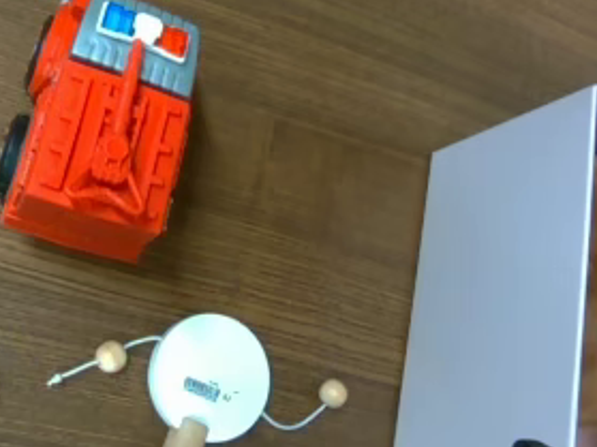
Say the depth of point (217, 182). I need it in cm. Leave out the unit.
29.8
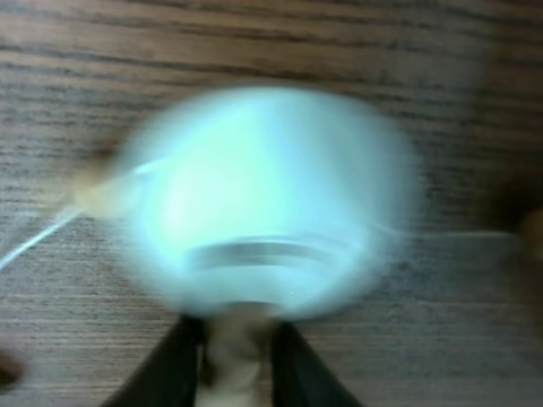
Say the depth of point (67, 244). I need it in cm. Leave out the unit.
7.6
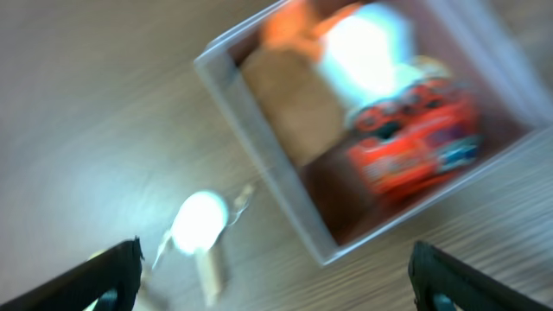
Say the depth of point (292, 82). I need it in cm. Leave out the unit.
23.4
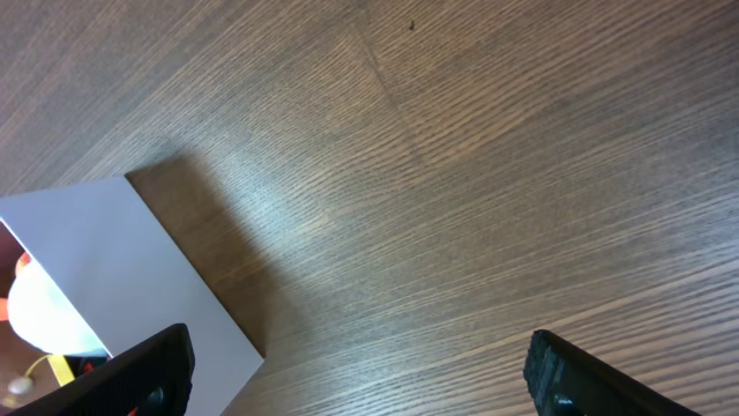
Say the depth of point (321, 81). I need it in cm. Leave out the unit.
23.8
